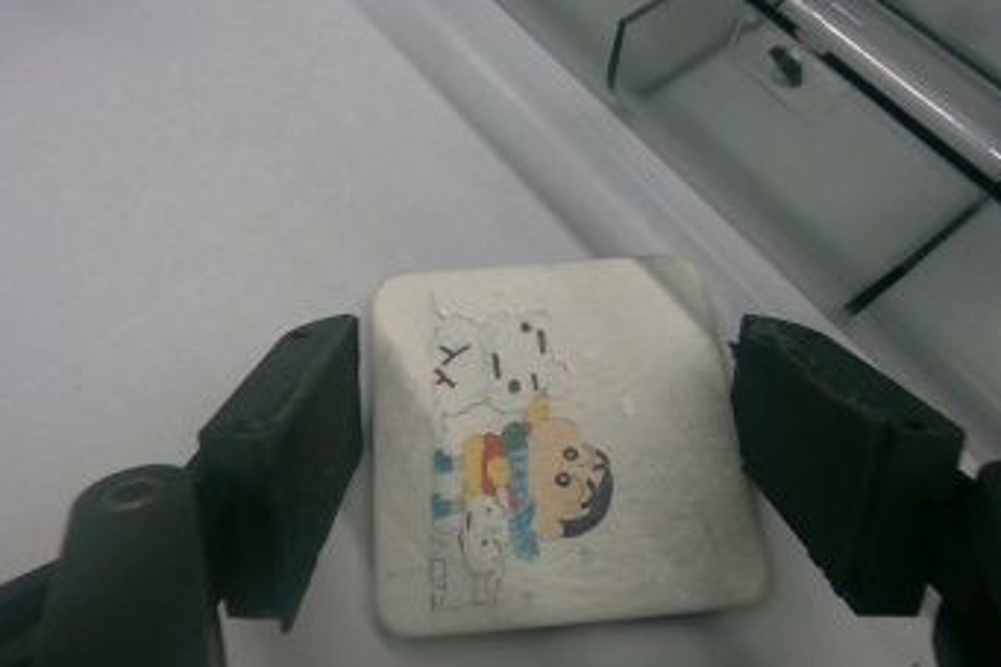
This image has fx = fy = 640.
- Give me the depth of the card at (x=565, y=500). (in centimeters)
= 8.4
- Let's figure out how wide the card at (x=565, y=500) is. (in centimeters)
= 5.0
